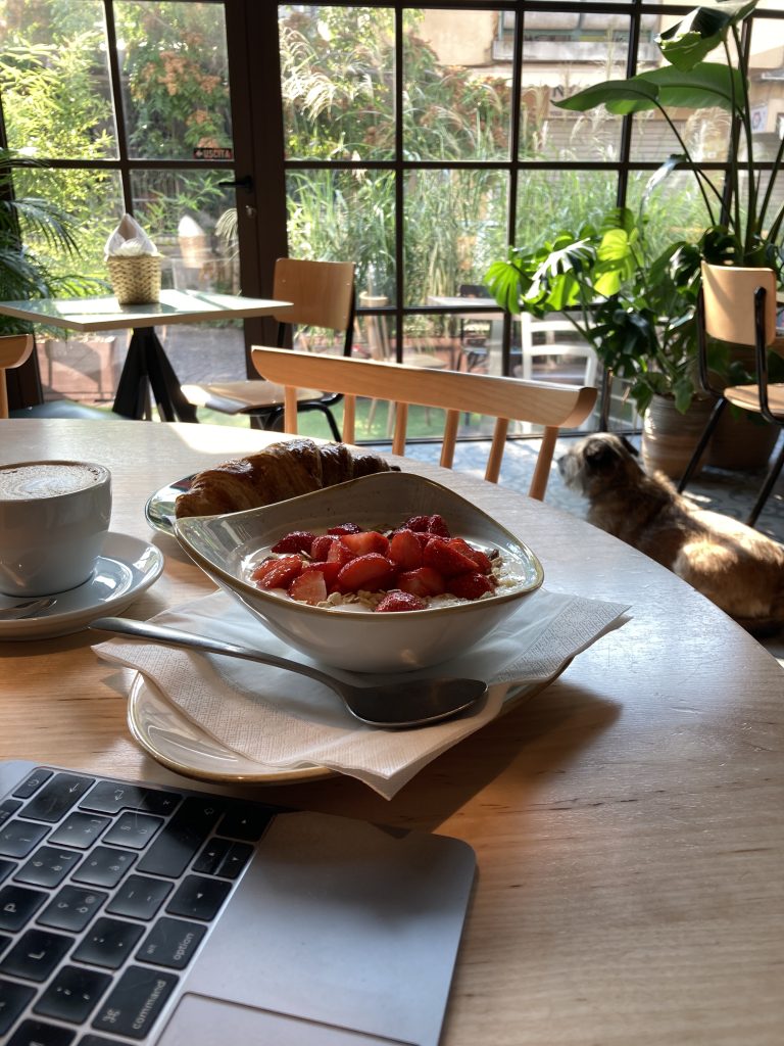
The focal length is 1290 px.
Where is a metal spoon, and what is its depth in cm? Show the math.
Location: (356, 699)
Edges: (90, 623), (476, 702)
Size in the image = √((476 - 90)² + (702 - 623)²) = 394 px
True size ≈ 14.9 cm
Depth = focal length × true size / size in the image = 1290 × 14.9 / 394 = 48.8 cm
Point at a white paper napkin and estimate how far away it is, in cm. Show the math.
Location: (319, 710)
Edges: (101, 656), (624, 618)
Size in the image = √((624 - 101)² + (656 - 618)²) = 524 px
True size ≈ 20.6 cm
Depth = focal length × true size / size in the image = 1290 × 20.6 / 524 = 50.7 cm
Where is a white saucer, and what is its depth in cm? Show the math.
Location: (197, 744)
Edges: (128, 712), (333, 775)
Size in the image = √((333 - 128)² + (775 - 712)²) = 214 px
True size ≈ 7.9 cm
Depth = focal length × true size / size in the image = 1290 × 7.9 / 214 = 47.6 cm
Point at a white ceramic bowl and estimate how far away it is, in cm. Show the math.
Location: (359, 628)
Edges: (181, 543), (532, 591)
Size in the image = √((532 - 181)² + (591 - 543)²) = 354 px
True size ≈ 14.3 cm
Depth = focal length × true size / size in the image = 1290 × 14.3 / 354 = 52.1 cm
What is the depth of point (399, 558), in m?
0.525
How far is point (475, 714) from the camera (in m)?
0.478
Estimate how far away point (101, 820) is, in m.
0.449
